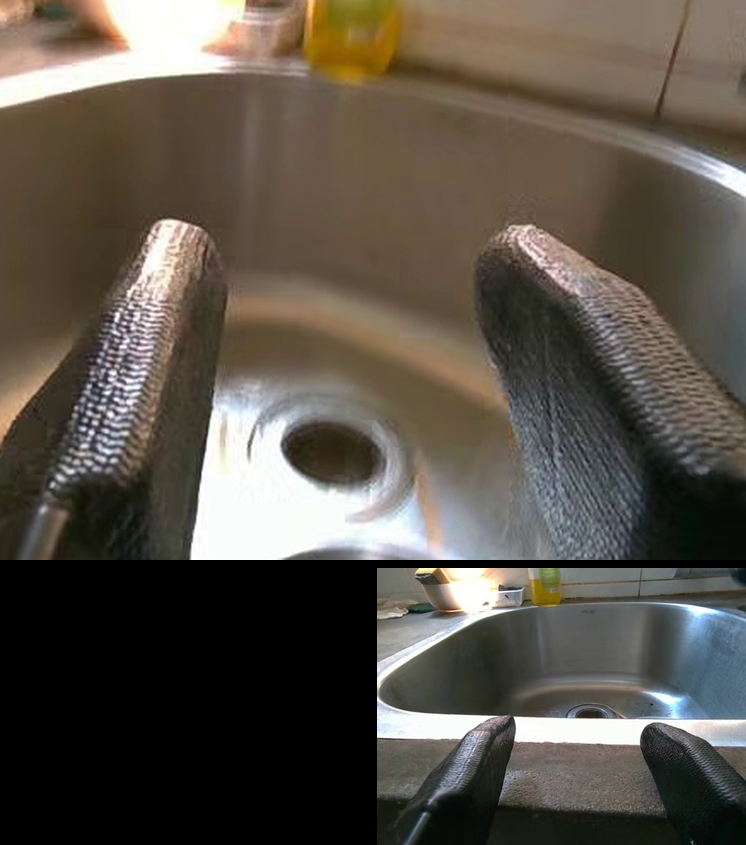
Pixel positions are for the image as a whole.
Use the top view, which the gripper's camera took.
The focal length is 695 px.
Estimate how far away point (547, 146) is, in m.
0.438
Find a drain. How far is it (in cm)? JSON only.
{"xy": [335, 449], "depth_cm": 44.8}
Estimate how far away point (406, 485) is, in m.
0.422
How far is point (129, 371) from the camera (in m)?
0.064
